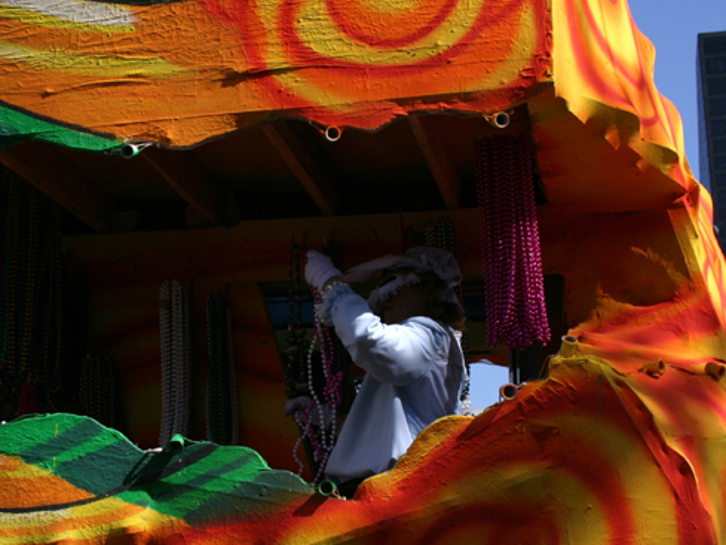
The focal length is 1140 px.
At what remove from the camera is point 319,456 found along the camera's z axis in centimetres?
520

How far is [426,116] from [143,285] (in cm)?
219

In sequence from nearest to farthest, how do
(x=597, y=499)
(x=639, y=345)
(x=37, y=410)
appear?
(x=597, y=499)
(x=639, y=345)
(x=37, y=410)

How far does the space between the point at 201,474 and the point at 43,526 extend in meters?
0.58

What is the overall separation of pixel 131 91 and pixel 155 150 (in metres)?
0.89

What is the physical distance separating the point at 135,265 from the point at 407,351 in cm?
221

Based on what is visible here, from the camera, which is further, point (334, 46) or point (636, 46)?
point (636, 46)

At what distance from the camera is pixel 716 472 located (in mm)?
3722

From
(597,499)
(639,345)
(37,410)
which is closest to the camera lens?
(597,499)

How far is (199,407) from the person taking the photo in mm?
5841

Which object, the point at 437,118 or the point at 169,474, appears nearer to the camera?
the point at 169,474

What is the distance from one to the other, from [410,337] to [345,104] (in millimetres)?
941

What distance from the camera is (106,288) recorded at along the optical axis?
6.04 metres

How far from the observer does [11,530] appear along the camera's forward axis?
155 inches

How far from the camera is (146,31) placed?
419cm

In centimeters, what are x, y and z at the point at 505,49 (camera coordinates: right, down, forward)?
(48, -75, 388)

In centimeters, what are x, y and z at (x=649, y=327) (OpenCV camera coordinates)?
(118, 23, 472)

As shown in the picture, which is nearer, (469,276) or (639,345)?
(639,345)

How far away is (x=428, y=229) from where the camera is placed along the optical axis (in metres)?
5.43

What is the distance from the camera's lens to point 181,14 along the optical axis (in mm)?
4170

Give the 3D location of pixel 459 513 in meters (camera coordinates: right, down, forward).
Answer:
(0.32, 0.79, 3.73)

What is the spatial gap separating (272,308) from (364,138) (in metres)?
1.22

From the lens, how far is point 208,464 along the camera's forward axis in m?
3.89
